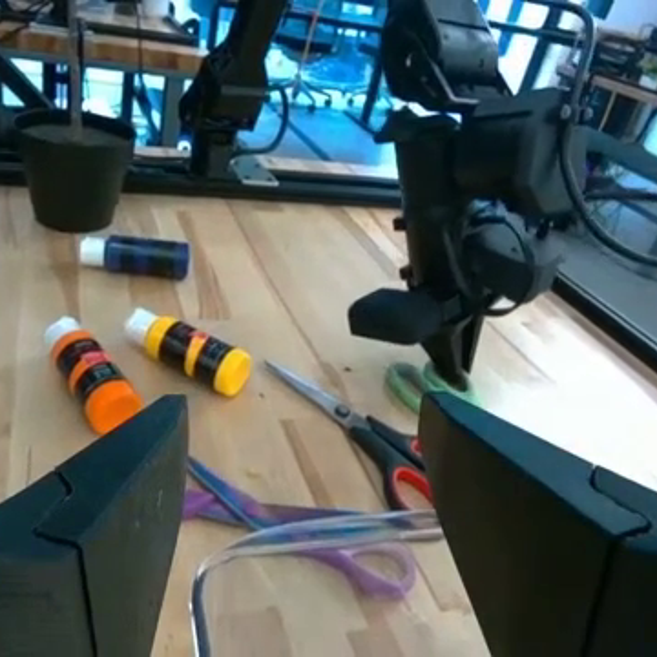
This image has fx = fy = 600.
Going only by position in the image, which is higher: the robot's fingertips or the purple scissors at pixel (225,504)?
the robot's fingertips
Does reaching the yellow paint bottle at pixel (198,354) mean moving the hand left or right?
left
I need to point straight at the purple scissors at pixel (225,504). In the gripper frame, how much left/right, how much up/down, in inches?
left 1.3 in and down 6.5 in
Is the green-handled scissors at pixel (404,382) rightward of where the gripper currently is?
yes
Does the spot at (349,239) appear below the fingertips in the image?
no
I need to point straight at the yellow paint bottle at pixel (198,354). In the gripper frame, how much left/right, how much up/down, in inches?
left 2.3 in and down 4.5 in
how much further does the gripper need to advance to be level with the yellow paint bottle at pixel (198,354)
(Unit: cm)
roughly 29.6 cm
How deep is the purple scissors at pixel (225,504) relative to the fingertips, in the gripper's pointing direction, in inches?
roughly 7.6 in
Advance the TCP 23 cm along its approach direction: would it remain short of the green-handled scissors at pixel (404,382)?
yes
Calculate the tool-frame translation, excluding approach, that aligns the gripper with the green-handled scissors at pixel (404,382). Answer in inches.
right 4.0 in and down 6.2 in
